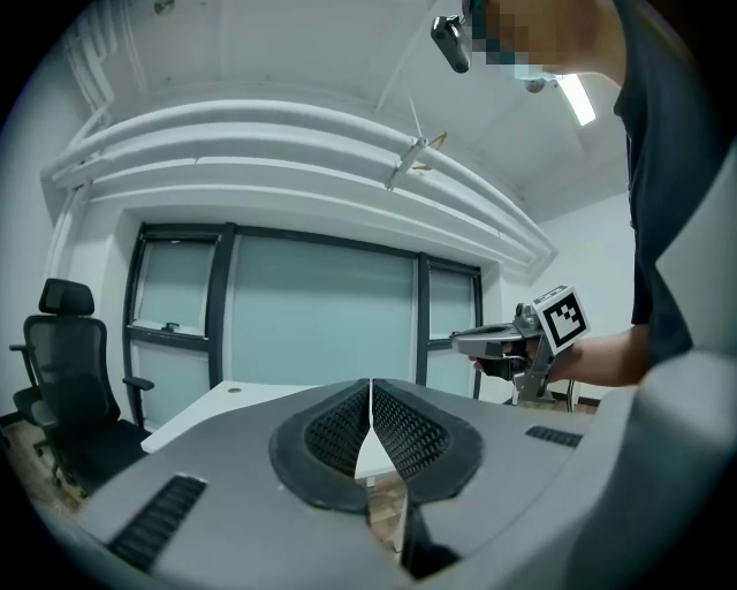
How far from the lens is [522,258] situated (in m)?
2.08

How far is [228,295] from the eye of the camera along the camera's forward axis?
1089 millimetres

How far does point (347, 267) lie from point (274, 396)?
1.08m

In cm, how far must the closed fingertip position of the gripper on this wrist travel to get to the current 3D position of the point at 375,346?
142.2

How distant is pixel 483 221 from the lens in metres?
1.37

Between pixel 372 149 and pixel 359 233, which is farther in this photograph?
pixel 359 233

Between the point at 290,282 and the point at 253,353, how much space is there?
608 millimetres

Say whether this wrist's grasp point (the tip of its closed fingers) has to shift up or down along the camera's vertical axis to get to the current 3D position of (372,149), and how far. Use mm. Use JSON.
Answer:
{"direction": "up", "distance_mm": 920}

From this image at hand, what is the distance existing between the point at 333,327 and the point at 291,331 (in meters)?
0.32

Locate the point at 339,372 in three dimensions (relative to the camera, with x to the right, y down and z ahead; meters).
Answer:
(-0.256, 0.649, 1.328)

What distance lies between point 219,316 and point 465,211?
2048mm

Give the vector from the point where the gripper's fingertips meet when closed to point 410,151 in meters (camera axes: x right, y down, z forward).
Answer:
(0.204, -0.808, 0.652)

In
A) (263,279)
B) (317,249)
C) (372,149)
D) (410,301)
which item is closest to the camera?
(372,149)

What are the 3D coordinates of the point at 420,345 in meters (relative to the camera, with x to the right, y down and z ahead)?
(0.472, 0.489, 1.561)

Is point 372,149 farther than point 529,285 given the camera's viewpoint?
No

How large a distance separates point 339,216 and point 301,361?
111.0cm

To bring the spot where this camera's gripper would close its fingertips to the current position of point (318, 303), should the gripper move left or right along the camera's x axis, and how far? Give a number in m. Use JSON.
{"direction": "left", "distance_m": 0.422}

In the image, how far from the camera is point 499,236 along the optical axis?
1.64 meters

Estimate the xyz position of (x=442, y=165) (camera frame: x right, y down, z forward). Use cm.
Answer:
(42.4, -75.5, 84.5)

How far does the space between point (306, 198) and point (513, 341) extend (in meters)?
1.29

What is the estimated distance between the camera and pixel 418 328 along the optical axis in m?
1.60

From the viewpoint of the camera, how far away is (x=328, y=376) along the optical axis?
1295 millimetres

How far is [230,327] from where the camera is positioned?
107.7 centimetres

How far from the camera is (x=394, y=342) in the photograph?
1.54 m

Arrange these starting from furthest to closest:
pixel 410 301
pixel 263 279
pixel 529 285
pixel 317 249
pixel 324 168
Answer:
pixel 529 285, pixel 410 301, pixel 317 249, pixel 263 279, pixel 324 168

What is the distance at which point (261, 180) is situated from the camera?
938 mm

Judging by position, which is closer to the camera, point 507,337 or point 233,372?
point 507,337
